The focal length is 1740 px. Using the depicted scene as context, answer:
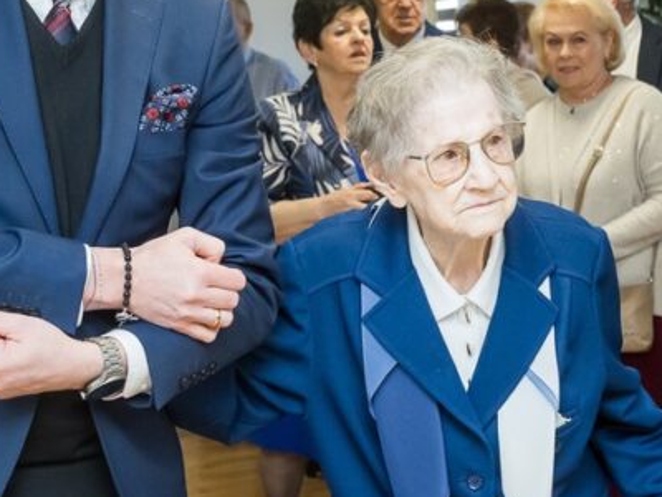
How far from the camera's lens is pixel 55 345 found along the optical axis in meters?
1.79

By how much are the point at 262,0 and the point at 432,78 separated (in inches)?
283

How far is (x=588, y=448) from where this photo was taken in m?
2.41

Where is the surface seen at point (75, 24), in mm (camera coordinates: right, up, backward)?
(-290, 255, -1968)

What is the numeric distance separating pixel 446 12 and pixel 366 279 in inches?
310

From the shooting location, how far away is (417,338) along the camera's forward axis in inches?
87.9

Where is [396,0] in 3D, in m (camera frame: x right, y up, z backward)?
(0.20, 0.74, -5.19)

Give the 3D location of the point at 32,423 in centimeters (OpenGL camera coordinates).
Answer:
(-33, -19, -192)

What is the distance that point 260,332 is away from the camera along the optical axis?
80.7 inches

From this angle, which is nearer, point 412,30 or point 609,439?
point 609,439

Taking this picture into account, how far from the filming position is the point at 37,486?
6.33 feet

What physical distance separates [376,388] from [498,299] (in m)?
0.20

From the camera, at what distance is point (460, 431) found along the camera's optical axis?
224 centimetres

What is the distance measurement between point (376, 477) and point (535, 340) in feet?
0.90

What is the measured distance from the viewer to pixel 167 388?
1.89 metres

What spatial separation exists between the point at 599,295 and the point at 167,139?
69cm

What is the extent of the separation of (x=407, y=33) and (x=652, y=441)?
9.87 ft

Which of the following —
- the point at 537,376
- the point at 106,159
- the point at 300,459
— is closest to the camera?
the point at 106,159

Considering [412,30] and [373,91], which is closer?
[373,91]

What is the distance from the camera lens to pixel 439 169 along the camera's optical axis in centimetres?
222

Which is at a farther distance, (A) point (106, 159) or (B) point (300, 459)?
(B) point (300, 459)

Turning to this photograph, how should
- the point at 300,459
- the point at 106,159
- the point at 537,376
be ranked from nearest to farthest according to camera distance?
the point at 106,159, the point at 537,376, the point at 300,459

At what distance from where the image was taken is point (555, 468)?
2294 mm
